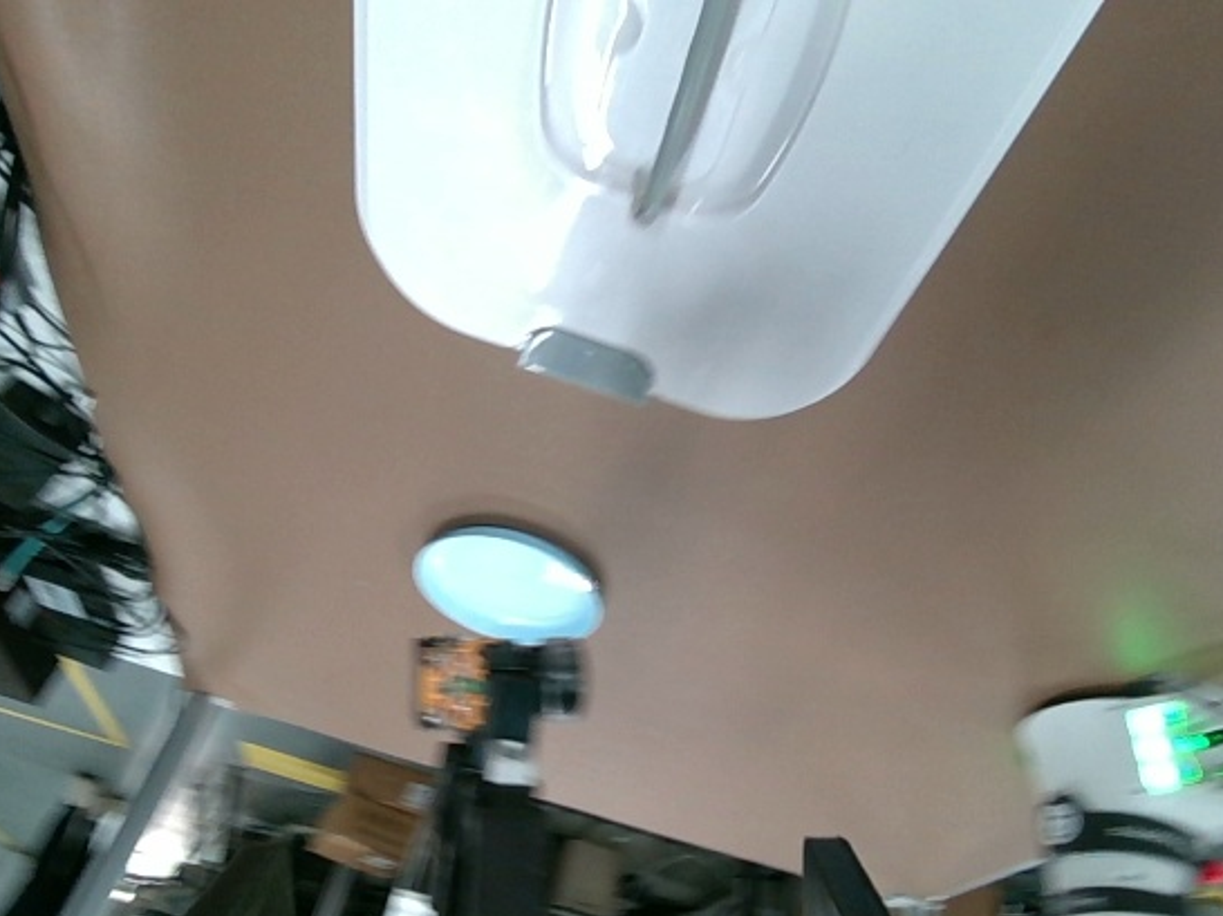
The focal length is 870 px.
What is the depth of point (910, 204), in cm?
33.5
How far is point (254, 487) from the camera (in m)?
0.847
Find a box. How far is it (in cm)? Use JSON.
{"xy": [825, 269], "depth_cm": 36.3}
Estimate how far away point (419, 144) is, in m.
0.350
